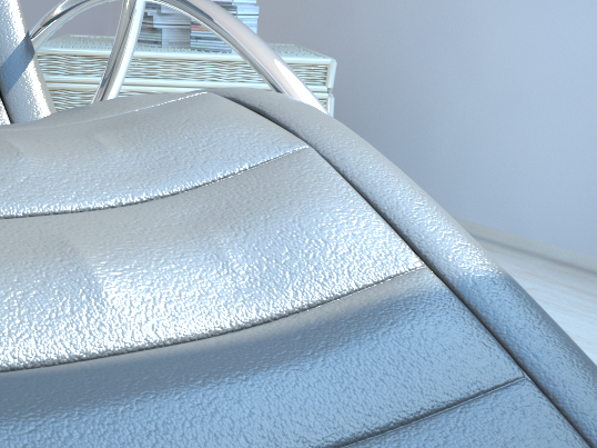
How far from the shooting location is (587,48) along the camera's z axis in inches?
98.9

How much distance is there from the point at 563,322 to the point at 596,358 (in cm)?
21

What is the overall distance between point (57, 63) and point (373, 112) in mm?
1197

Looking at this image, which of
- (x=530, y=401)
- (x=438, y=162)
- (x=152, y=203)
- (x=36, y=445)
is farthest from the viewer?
(x=438, y=162)

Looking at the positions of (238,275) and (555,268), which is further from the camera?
(555,268)

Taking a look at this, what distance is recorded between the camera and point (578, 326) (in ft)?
6.98

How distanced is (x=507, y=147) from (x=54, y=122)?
6.45 ft

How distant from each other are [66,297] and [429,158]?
7.93 feet

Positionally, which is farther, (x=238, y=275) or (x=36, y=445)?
(x=238, y=275)

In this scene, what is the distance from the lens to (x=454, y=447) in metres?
0.63

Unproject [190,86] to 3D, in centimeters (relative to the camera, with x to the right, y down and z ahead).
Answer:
(-26, -33, 235)

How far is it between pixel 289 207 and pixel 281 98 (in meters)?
0.24

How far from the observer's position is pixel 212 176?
2.79 ft

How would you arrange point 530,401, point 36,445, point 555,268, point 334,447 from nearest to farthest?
point 36,445, point 334,447, point 530,401, point 555,268

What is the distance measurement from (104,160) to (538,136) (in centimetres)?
200

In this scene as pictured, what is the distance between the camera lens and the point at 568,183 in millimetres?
2601

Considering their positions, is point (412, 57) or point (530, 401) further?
point (412, 57)

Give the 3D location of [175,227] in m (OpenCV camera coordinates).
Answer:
(-0.10, 0.00, 0.77)

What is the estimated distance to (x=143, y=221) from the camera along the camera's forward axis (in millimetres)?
767

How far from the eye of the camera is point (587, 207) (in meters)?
2.56

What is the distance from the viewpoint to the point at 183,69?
234 cm

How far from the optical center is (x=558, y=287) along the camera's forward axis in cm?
241

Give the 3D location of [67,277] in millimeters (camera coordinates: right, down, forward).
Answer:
(-159, 37, 670)
